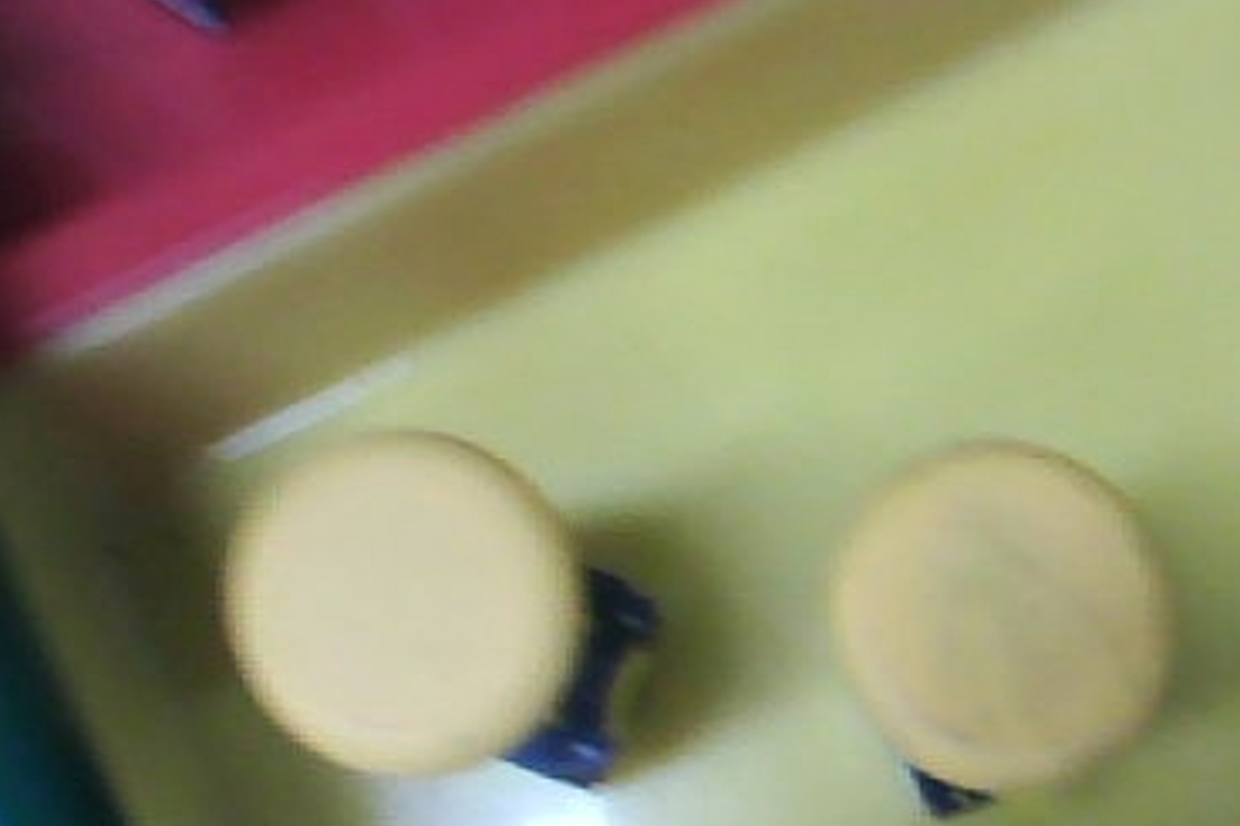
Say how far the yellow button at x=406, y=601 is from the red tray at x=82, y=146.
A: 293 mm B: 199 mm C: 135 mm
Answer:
C
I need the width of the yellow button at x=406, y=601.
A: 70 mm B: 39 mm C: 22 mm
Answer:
B
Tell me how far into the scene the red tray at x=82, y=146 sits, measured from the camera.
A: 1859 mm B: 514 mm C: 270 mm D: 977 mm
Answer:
C
